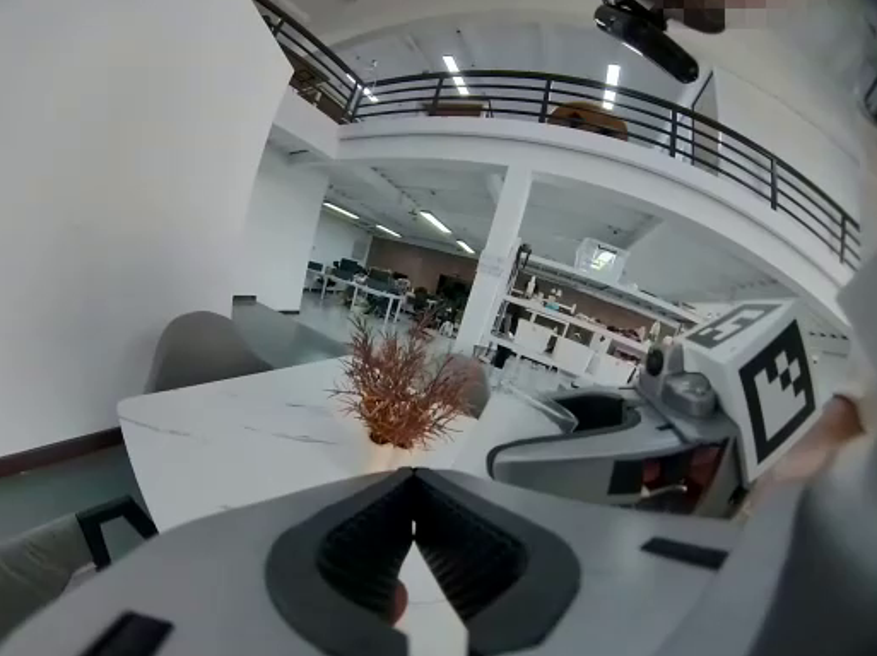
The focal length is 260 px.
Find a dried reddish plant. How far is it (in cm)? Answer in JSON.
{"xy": [406, 395], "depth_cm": 34.3}
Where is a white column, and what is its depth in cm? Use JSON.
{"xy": [494, 269], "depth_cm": 221.8}
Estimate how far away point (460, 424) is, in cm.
67.0
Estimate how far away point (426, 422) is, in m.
0.352
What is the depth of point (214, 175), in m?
0.861
